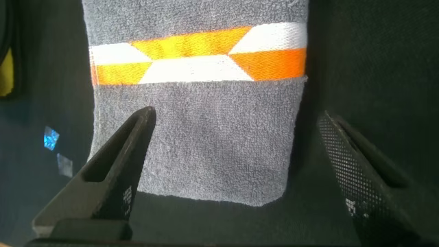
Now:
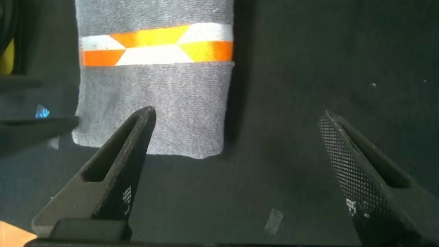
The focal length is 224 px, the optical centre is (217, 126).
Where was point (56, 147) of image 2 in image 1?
[70, 175]
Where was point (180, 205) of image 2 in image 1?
out of view
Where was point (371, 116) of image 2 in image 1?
out of view
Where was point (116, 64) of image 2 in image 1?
[139, 81]
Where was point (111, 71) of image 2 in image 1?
[133, 91]
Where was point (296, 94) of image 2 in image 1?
[393, 116]
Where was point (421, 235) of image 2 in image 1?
on the gripper
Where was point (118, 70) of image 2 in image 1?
[143, 90]
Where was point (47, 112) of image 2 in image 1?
[57, 135]
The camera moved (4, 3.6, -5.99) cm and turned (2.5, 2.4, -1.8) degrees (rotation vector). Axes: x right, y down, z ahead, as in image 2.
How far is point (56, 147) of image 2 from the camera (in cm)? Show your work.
Same point in image 1: (70, 175)
Lens distortion: small
Corrected for the turn = (70, 175) rotated by (-2.5, -2.4, 1.8) degrees = (53, 182)
Parallax in y = 182 - 147 = 35 px
Pixels from centre = 182 - 126 = 56 px
Depth = (focal length * move down - pixels from centre * move ahead) / parallax = (224 * 3.6 - 56 * (-5.99)) / 35 = (806.4 - (-335.44)) / 35 = 1141.84 / 35 = 32.6 cm
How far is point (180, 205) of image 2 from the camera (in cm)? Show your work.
Same point in image 1: out of view, so can't triangulate
Estimated depth ≈ 28.1 cm
